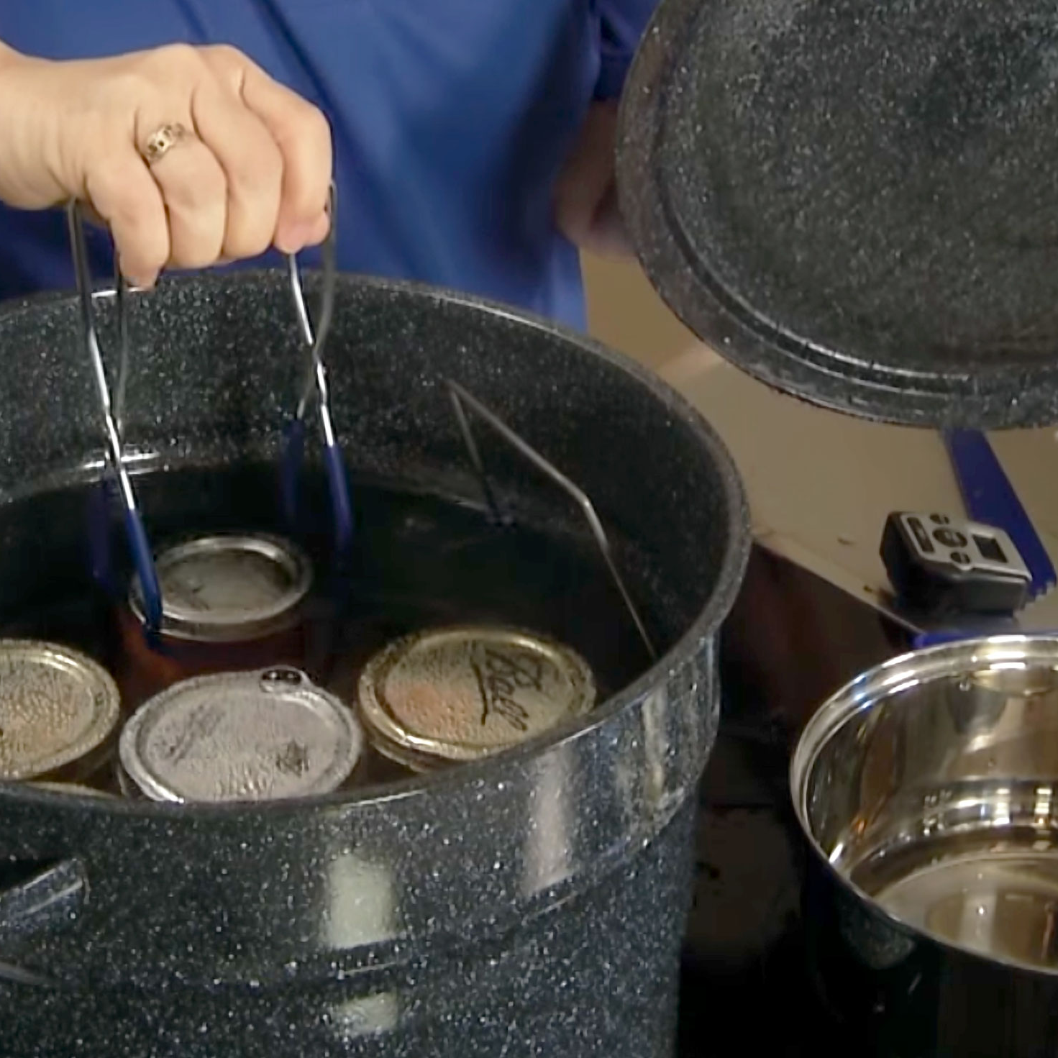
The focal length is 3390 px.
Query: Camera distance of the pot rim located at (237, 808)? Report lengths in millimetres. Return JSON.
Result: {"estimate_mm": 899}
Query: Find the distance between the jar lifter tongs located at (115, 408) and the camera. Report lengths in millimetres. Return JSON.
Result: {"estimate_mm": 1146}
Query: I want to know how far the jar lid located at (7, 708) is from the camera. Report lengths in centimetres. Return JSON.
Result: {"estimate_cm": 105.9}
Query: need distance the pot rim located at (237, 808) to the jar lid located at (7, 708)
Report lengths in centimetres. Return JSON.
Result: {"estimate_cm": 18.1}
